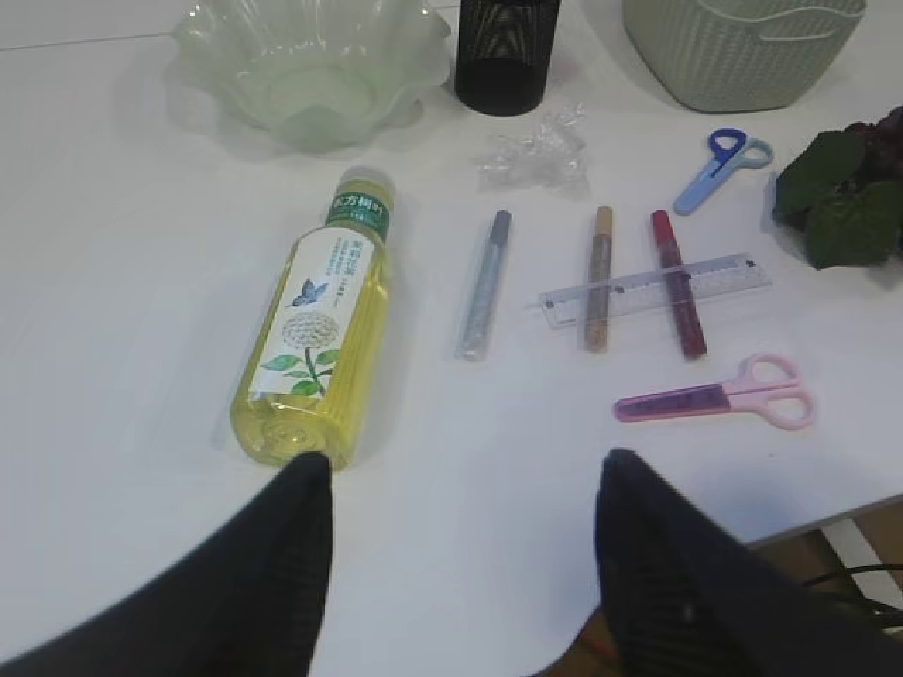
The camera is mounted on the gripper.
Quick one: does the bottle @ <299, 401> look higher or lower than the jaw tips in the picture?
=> higher
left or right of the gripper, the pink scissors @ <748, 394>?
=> right
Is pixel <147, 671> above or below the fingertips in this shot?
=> below
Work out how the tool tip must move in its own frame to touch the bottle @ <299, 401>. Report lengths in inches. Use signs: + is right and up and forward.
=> -3.1, -3.5, +7.9
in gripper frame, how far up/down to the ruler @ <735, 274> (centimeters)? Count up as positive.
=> -7.3
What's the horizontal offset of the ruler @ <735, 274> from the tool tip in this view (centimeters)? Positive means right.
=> +19.1
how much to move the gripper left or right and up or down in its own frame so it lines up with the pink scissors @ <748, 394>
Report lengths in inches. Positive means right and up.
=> +7.0, -4.9
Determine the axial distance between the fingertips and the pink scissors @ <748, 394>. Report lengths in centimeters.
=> 28.0
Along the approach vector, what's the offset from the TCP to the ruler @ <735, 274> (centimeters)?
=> 36.0
